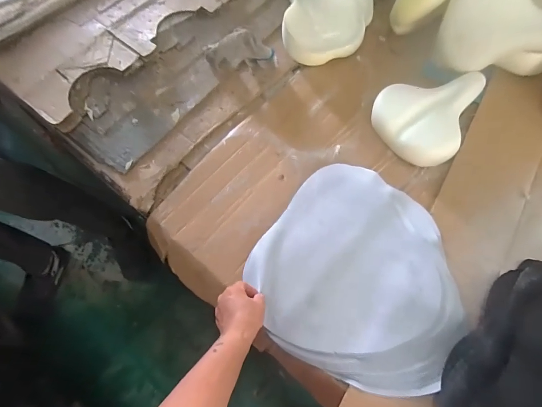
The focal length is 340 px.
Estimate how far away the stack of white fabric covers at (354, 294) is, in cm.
59.4
